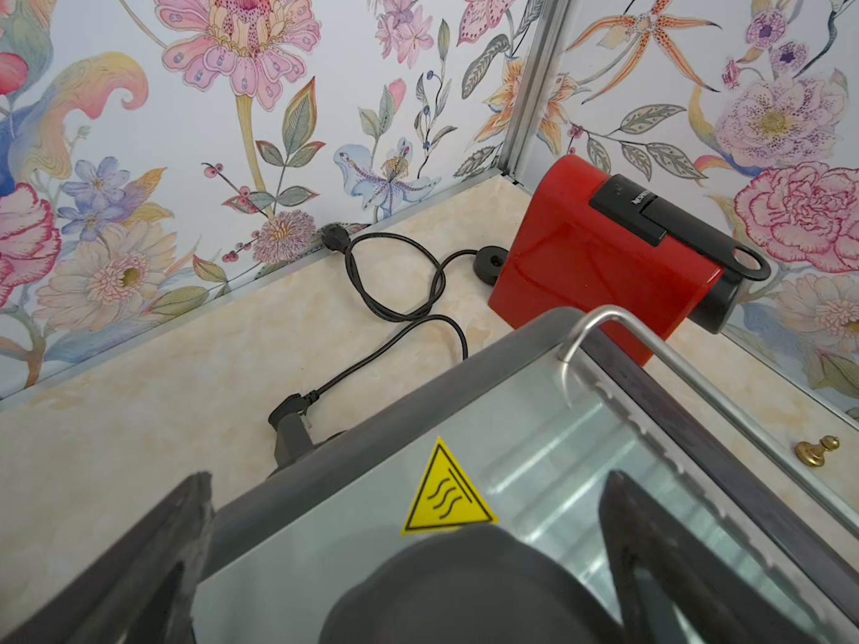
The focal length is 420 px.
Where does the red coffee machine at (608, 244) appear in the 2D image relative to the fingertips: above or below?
above

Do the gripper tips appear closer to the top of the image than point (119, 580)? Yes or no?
yes

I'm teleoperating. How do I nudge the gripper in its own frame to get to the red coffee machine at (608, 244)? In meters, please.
right by 0.194 m / down by 0.084 m / forward by 0.309 m

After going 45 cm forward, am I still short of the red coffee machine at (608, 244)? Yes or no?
no

